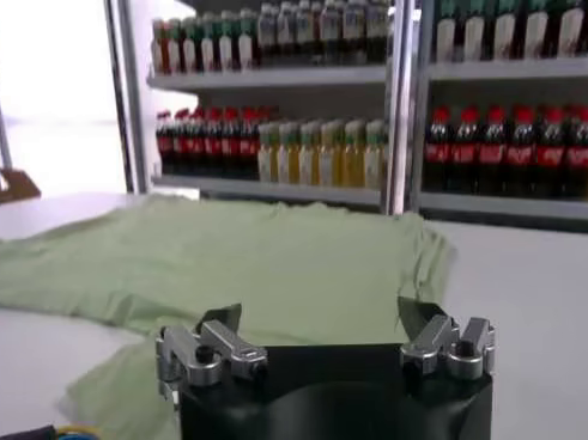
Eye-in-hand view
Q1. What distance is the point at 44,354 from the camera at, in inches?
A1. 11 in or so.

Q2. Compare the depth of the point at 89,374 and the point at 304,325; which is closer to the camera?
A2. That's the point at 89,374.

Q3. What depth does the camera see the point at 224,293 at, in inches?
A3. Its depth is about 14 in.

